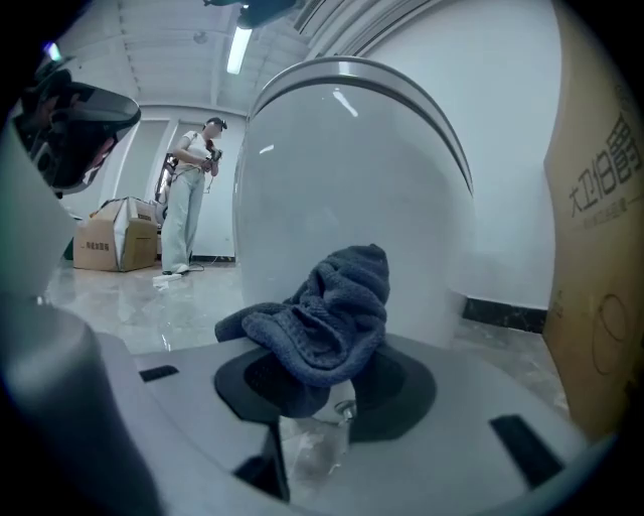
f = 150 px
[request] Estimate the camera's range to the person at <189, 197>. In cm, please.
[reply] 128.4
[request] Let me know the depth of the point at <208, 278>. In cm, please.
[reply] 106.3
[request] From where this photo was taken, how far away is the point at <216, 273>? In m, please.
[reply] 1.276
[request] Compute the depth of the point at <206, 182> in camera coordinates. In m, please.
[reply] 1.907
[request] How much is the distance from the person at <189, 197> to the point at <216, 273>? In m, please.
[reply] 0.938
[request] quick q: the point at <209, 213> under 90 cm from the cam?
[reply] nope
